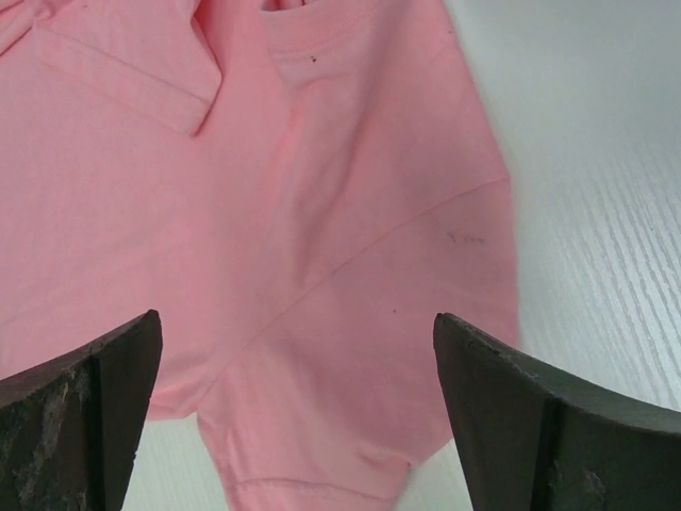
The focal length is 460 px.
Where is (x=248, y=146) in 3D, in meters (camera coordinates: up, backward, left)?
(0.063, -0.263, 0.053)

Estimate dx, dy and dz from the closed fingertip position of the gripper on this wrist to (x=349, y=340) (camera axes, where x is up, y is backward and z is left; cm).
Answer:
(-2.3, -9.3, -1.9)

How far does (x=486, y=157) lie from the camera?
8.49 inches

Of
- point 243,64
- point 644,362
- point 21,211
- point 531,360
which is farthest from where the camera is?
point 21,211

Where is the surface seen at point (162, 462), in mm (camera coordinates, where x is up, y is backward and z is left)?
(-135, -290, 116)

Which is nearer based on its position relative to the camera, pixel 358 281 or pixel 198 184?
pixel 358 281

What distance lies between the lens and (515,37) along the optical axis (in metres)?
0.211

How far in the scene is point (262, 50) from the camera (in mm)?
259

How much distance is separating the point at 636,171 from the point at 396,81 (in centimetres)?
11.3

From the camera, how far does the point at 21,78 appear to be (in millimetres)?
338

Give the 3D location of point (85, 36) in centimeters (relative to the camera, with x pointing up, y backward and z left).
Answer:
(15.5, -31.1, 18.0)

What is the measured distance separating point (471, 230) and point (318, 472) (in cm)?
15.2

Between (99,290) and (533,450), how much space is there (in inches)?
11.88

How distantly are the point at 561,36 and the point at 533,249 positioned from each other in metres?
0.092

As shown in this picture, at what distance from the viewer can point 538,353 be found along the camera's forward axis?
20.9 centimetres

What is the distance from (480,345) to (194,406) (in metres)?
0.219

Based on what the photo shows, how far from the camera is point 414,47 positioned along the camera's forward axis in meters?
0.227

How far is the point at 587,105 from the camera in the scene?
201 millimetres

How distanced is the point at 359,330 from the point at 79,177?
0.230m

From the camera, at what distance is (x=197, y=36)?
0.892 feet

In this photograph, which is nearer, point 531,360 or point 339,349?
point 531,360

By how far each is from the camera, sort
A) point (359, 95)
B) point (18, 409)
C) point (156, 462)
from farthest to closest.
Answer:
point (156, 462)
point (359, 95)
point (18, 409)

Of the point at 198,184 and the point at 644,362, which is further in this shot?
the point at 198,184

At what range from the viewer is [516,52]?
0.211 metres

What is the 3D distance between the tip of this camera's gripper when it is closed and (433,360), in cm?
10.2

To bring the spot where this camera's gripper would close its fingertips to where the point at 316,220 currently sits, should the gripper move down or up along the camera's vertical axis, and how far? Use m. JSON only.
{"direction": "up", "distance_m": 0.040}

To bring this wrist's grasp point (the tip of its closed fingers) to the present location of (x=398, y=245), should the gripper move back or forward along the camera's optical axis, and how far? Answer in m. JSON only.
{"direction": "forward", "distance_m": 0.083}
